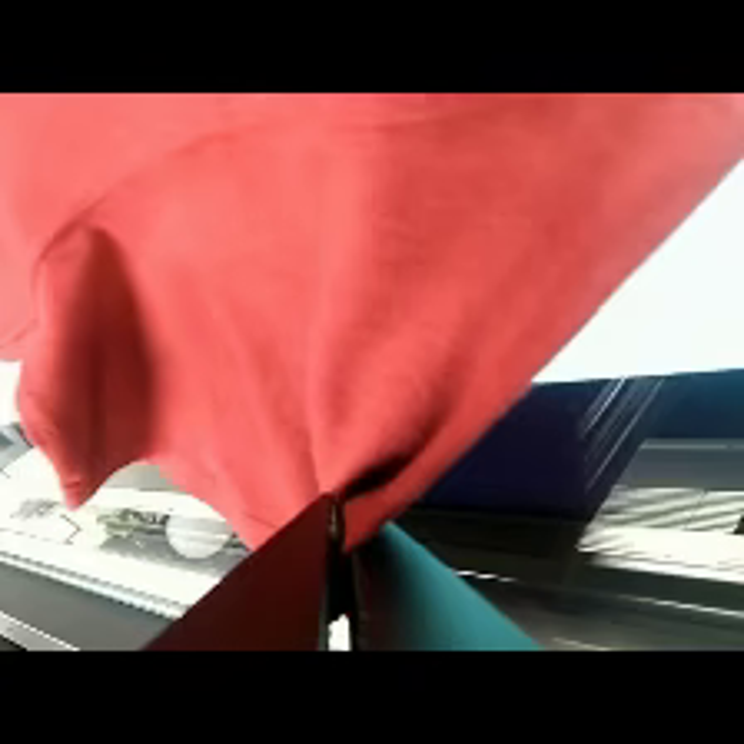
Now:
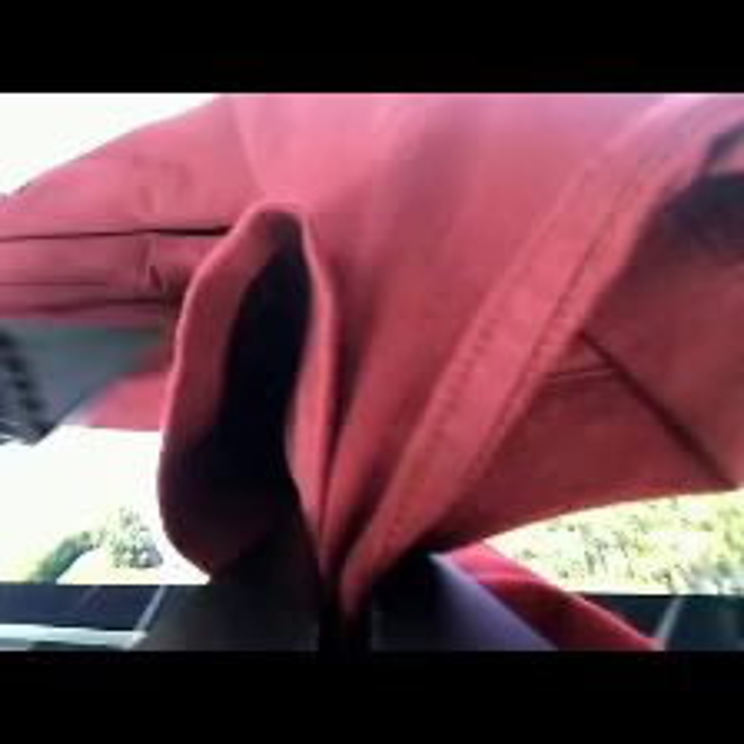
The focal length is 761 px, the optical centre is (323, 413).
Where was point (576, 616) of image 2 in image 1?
on the gripper
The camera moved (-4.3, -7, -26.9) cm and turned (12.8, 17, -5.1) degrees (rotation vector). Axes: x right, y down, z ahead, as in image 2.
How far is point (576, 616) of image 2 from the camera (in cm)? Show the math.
Match in image 1: it moves with the camera, so can't triangulate
Estimated depth ≈ 15.1 cm
